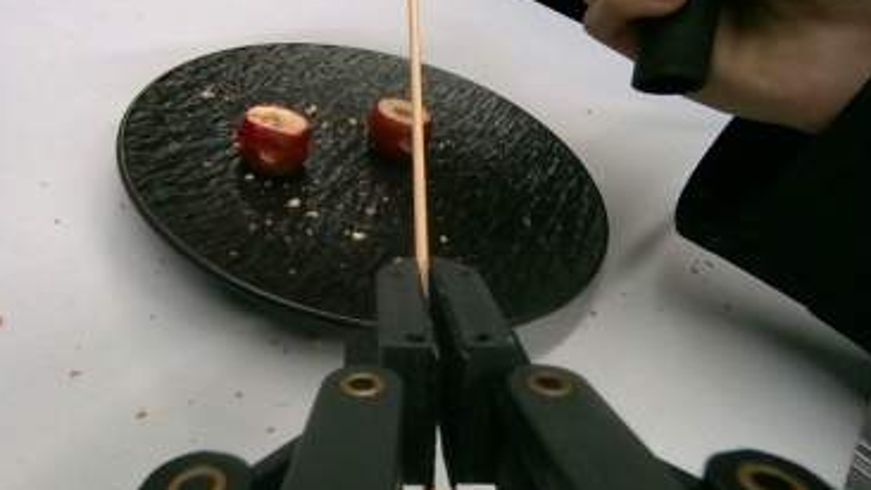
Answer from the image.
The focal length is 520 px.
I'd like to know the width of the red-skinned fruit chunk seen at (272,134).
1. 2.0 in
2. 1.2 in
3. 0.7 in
2.

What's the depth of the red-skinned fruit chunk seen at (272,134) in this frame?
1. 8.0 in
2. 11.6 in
1.

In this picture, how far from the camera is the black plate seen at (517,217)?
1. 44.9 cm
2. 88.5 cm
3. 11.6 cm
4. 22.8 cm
4.

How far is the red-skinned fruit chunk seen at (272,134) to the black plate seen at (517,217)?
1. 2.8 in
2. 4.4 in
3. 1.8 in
2.

